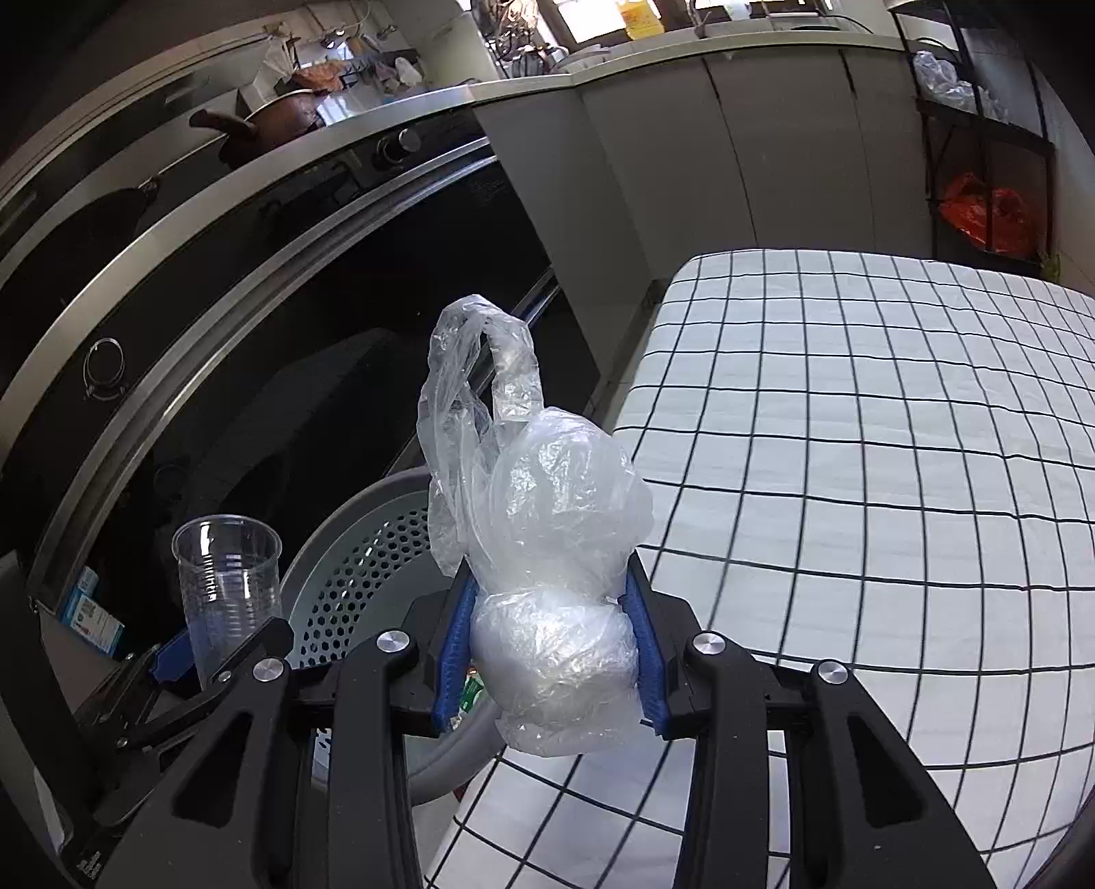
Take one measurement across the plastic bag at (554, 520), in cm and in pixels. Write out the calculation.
Physical size ~ 6.4 cm
Edges: (430, 535), (652, 509)
Apparent size = sqrt((652 - 430)**2 + (535 - 509)**2) = 224 px
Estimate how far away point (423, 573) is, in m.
0.41
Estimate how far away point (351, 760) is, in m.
0.05
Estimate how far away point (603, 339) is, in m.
0.97
